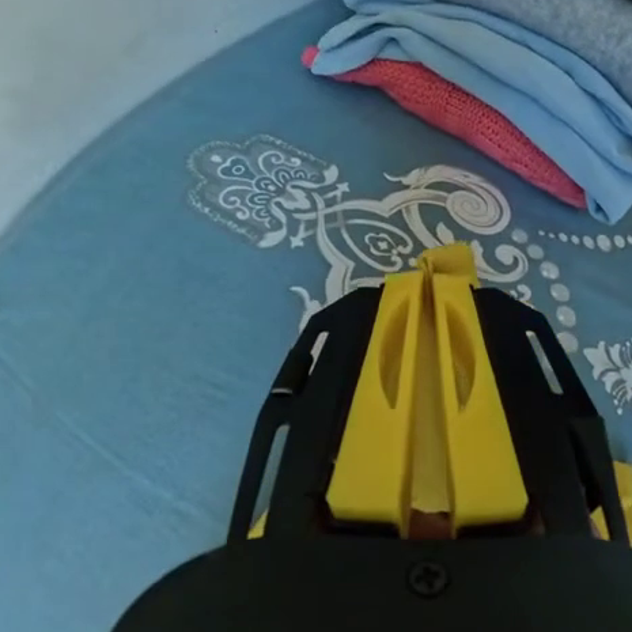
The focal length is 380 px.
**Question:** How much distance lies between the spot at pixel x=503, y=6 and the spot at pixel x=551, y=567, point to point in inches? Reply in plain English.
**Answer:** From the spot at pixel x=503, y=6 to the spot at pixel x=551, y=567 it is 13.8 inches.

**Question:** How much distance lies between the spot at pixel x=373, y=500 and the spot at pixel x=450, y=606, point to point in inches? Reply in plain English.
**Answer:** From the spot at pixel x=373, y=500 to the spot at pixel x=450, y=606 it is 1.0 inches.

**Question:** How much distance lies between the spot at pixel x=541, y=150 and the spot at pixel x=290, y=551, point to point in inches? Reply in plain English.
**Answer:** From the spot at pixel x=541, y=150 to the spot at pixel x=290, y=551 it is 12.8 inches.

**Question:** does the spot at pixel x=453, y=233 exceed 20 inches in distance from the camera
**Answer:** No

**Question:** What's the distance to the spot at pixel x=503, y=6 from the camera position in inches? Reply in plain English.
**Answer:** Looking through the camera, the spot at pixel x=503, y=6 is about 8.5 inches away.

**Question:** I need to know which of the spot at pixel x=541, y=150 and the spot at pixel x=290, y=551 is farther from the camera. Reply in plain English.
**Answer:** Depth comparison of the spot at pixel x=541, y=150 and the spot at pixel x=290, y=551: the farther is the spot at pixel x=541, y=150.

